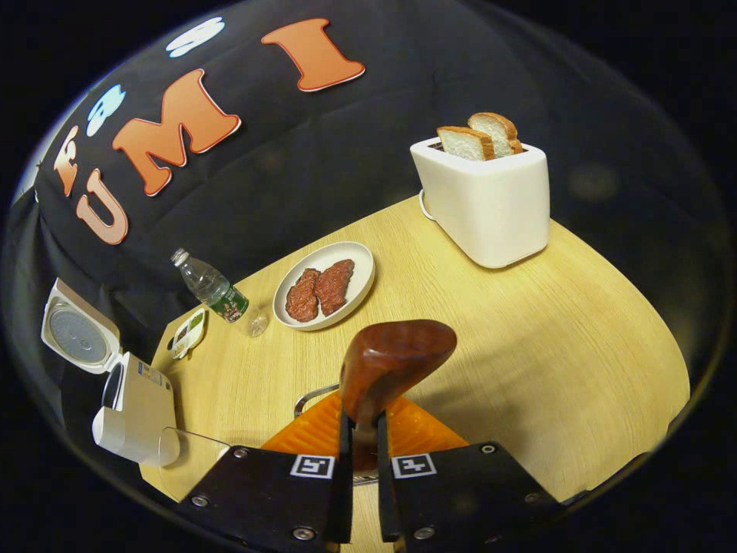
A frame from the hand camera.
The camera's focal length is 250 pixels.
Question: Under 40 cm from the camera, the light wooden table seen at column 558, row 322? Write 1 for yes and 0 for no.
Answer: 1

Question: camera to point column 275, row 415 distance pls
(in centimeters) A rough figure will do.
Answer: 27

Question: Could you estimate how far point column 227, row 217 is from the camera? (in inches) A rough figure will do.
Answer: 23

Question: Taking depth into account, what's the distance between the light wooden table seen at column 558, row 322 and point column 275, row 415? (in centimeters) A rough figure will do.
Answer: 38

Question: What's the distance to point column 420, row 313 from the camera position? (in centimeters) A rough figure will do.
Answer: 31

